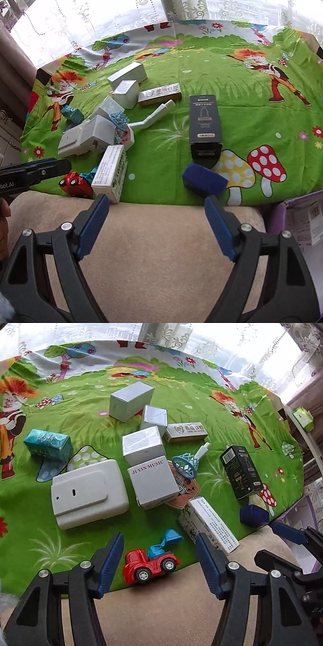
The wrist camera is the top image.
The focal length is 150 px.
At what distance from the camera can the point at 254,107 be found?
0.702ft

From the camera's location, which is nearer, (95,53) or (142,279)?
(142,279)

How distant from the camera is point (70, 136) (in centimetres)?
25.2

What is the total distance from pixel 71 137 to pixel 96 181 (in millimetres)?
151

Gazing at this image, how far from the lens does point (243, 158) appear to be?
182 millimetres

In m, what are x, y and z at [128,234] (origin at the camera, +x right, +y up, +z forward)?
(-0.028, -0.065, 0.122)

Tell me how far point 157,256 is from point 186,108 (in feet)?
0.725

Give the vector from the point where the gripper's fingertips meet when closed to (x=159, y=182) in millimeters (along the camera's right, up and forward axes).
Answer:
(0, 4, 65)

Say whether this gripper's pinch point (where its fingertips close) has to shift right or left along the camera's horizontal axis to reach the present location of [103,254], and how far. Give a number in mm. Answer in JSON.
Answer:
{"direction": "left", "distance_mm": 45}

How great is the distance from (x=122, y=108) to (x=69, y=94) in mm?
296

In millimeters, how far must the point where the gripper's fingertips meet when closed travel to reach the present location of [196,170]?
56

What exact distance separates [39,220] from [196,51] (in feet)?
1.703

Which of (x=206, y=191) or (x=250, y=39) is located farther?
(x=250, y=39)

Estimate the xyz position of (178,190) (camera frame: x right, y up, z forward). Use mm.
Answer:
(21, -36, 186)

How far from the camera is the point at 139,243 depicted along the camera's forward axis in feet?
0.375

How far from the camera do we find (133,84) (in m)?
0.252

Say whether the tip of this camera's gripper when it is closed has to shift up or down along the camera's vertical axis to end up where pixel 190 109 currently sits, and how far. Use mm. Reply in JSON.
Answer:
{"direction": "up", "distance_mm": 98}

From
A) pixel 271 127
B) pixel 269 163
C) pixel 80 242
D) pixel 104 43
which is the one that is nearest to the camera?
pixel 80 242

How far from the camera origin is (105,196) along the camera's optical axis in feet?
0.357

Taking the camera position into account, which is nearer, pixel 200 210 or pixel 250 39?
pixel 200 210

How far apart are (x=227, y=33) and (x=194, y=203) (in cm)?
57.1

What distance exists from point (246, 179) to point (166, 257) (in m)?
0.131

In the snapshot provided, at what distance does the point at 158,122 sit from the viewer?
243 millimetres

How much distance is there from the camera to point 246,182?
0.167 meters

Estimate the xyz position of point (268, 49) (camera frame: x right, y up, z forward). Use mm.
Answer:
(343, 342, 291)

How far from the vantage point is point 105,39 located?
1.524ft

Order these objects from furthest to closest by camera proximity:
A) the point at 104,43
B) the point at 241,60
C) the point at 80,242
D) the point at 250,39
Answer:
the point at 104,43, the point at 250,39, the point at 241,60, the point at 80,242
